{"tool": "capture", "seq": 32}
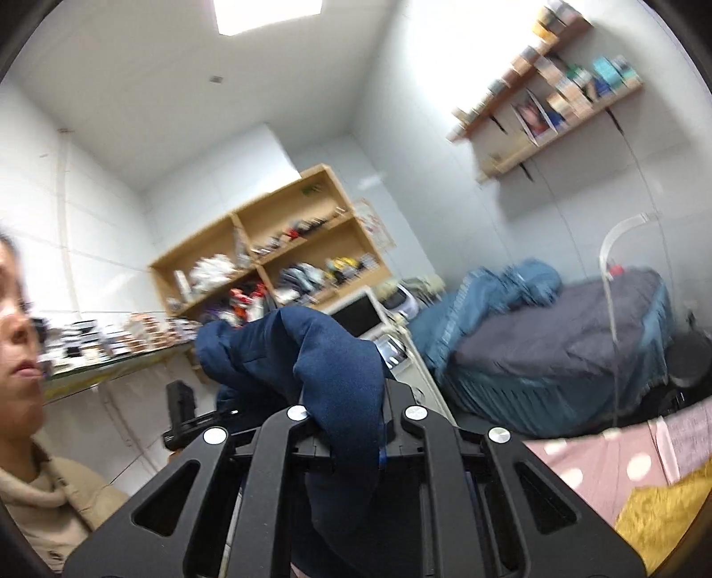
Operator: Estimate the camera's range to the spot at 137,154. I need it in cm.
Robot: Approx. 128 cm.
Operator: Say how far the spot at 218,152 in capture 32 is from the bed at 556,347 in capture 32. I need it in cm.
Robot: Approx. 249 cm.
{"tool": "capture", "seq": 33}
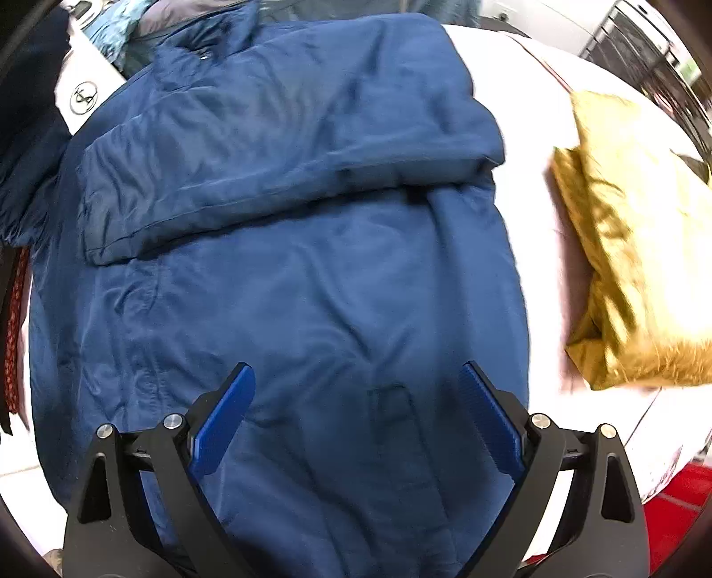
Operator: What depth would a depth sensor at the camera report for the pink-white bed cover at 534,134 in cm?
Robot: Approx. 20 cm.
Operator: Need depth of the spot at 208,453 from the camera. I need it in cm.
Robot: Approx. 6 cm.
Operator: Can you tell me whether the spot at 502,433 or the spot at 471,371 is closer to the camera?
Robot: The spot at 502,433.
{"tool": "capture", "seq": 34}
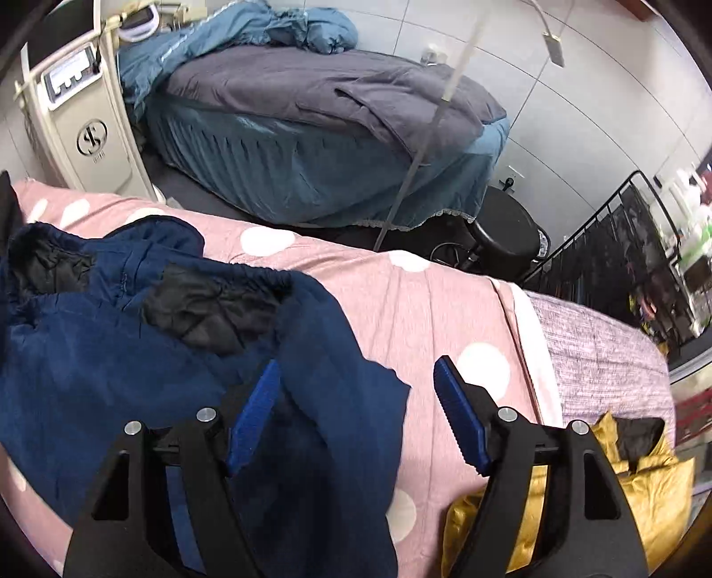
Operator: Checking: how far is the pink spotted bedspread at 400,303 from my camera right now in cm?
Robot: Approx. 31 cm.
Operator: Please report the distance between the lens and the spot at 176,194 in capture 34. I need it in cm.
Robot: Approx. 106 cm.
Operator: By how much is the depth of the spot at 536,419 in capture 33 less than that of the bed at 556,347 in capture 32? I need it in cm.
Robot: 83 cm.
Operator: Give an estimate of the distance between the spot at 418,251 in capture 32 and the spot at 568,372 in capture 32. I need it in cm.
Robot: Approx. 209 cm.
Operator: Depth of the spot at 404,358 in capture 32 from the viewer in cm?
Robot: Approx. 148 cm.
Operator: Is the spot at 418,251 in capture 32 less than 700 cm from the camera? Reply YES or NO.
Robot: YES.
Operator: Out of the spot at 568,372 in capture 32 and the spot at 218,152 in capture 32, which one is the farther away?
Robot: The spot at 218,152 in capture 32.
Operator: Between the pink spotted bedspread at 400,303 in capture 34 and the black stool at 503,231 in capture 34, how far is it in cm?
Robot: Approx. 66 cm.
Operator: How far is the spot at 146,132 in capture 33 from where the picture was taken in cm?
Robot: Approx. 18 cm.
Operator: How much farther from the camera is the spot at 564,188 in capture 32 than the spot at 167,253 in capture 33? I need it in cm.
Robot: 90 cm.
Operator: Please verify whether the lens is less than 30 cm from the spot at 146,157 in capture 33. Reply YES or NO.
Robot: YES.
